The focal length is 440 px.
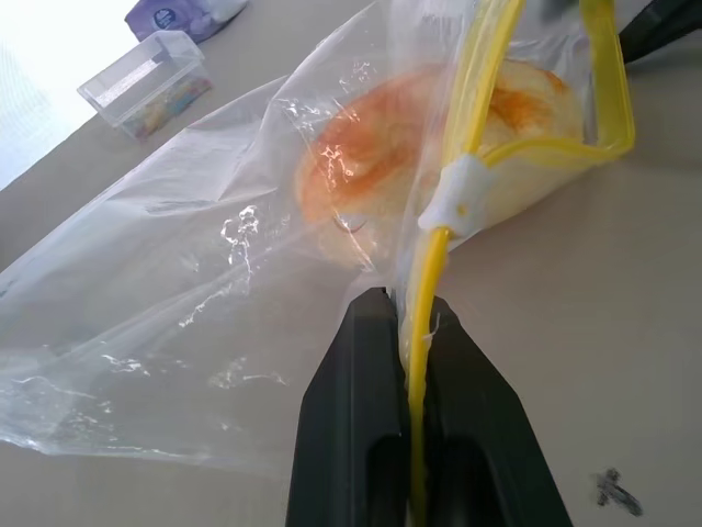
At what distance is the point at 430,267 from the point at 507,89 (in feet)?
0.33

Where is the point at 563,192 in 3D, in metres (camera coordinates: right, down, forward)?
(0.070, -0.025, 0.145)

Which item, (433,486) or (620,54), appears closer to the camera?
(433,486)

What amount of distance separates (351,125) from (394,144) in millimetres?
20

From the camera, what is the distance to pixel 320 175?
0.16m

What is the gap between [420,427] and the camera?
6.3 centimetres

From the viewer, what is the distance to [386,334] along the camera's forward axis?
0.07 meters

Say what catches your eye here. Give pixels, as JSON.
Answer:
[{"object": "bag", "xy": [210, 275]}]

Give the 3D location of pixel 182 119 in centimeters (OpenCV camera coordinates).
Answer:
(-14.5, -12.7, 37.1)

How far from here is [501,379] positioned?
6.3cm

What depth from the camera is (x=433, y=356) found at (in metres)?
0.07

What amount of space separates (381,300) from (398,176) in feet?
0.26

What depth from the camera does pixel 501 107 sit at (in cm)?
13.8

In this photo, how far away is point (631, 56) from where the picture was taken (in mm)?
172

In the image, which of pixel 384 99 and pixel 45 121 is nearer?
pixel 384 99

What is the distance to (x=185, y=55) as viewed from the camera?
0.41m

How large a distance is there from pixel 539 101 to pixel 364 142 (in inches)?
2.34

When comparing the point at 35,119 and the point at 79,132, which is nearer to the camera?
the point at 79,132
